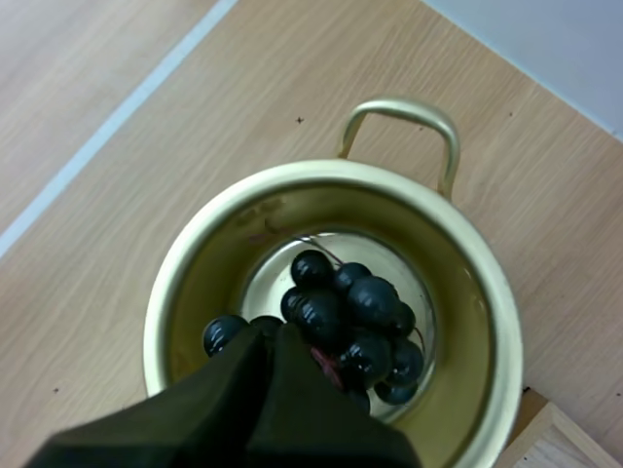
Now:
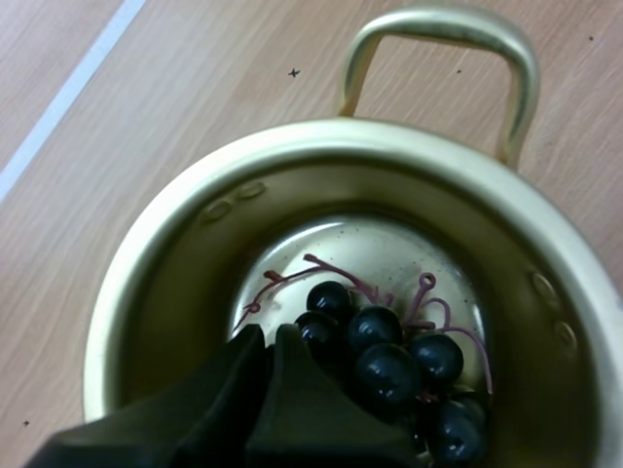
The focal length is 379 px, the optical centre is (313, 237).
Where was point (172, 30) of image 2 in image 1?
[206, 80]
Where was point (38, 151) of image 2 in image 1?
[85, 164]
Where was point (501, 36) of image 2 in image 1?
[437, 121]
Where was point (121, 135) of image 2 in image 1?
[158, 156]
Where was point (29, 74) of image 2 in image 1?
[84, 103]
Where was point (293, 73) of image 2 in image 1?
[299, 120]
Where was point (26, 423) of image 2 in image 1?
[56, 390]
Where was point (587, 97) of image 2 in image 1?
[507, 154]
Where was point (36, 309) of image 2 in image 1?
[73, 293]
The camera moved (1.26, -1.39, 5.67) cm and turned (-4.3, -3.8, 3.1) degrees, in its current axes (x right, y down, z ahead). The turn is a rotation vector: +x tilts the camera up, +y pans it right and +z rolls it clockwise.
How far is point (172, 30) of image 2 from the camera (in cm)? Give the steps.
Match in image 1: (206, 80)
Lens distortion: small
With the camera's turn undone = (206, 80) rotated by (4.3, 3.8, -3.1) degrees = (220, 54)
Disparity in x = 220 - 172 = 48 px
Pixels from centre = 220 - 313 = -93 px
Depth = (focal length · move right - pixels from centre · move ahead) / disparity = (379 · 1.26 - (-93) · 5.67) / 48 = (477.54 - (-527.31)) / 48 = 1004.85 / 48 = 20.9 cm
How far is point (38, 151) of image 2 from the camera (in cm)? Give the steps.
Match in image 1: (85, 164)
Lens distortion: small
With the camera's turn undone = (85, 164) rotated by (4.3, 3.8, -3.1) degrees = (110, 149)
Disparity in x = 110 - 38 = 72 px
Pixels from centre = 110 - 313 = -203 px
Depth = (focal length · move right - pixels from centre · move ahead) / disparity = (379 · 1.26 - (-203) · 5.67) / 72 = (477.54 - (-1151.01)) / 72 = 1628.55 / 72 = 22.6 cm
